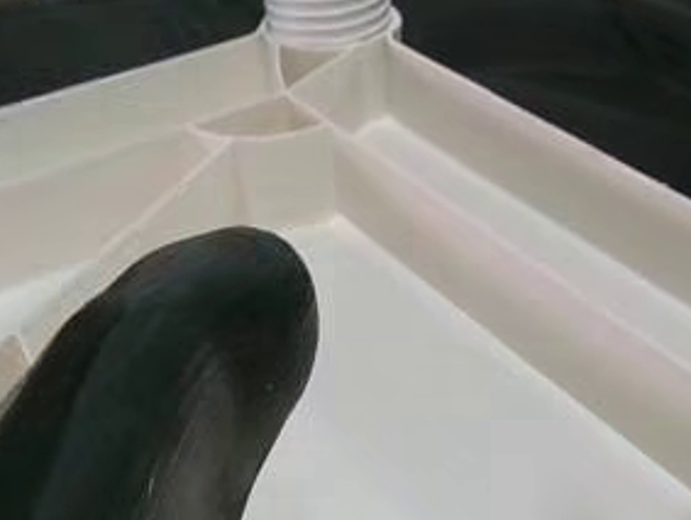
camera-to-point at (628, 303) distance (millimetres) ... 266
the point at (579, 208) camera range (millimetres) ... 290
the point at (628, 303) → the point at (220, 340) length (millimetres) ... 204
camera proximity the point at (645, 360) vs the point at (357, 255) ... point at (645, 360)
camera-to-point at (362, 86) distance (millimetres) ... 373
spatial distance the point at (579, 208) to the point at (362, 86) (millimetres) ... 116
